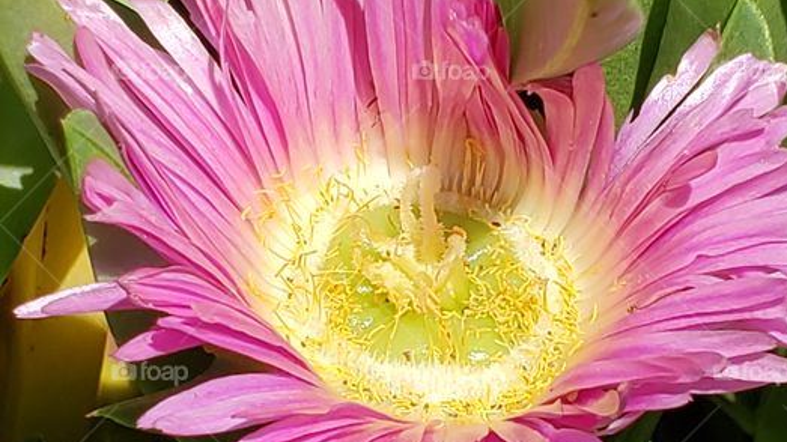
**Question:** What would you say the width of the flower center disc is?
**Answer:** About 1.3 inches across.

